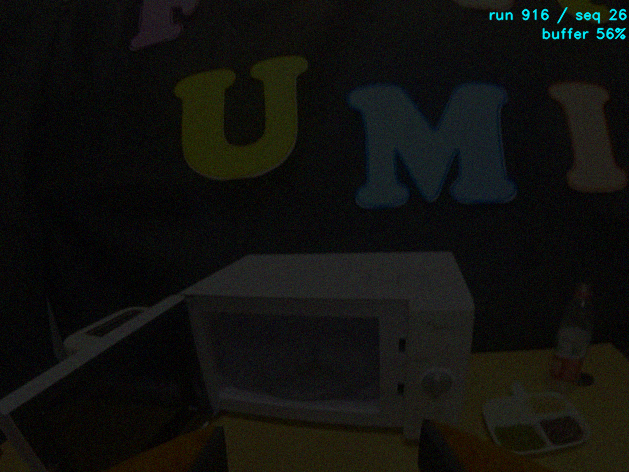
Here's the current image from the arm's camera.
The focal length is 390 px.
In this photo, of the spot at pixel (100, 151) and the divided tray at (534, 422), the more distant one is the spot at pixel (100, 151).
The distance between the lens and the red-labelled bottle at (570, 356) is 514 millimeters.
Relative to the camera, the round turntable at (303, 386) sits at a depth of 549 millimeters.
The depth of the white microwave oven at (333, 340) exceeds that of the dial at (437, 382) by 145 millimeters.
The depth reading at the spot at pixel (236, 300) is 490 millimeters.
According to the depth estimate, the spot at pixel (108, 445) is 287 millimeters from the camera.
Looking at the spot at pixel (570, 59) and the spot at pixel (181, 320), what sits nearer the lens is the spot at pixel (181, 320).
